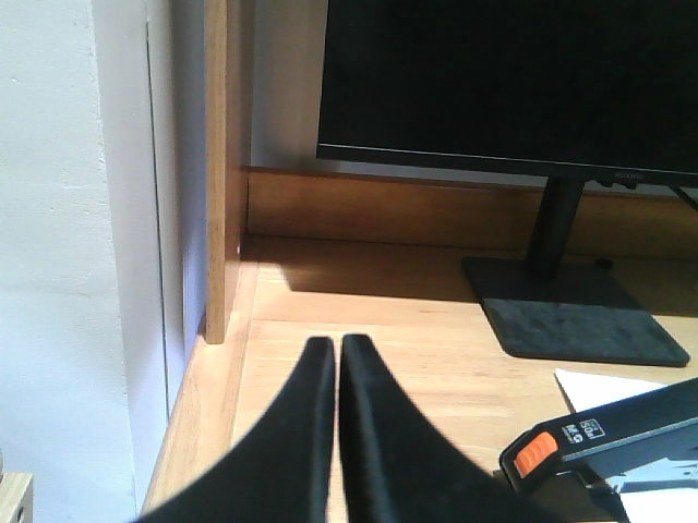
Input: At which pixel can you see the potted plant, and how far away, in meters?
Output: not in this picture
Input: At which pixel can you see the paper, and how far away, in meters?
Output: (x=600, y=386), 0.449 m
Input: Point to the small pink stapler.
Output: small pink stapler not found
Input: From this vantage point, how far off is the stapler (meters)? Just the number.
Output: 0.323
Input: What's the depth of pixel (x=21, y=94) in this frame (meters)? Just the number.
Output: 0.356
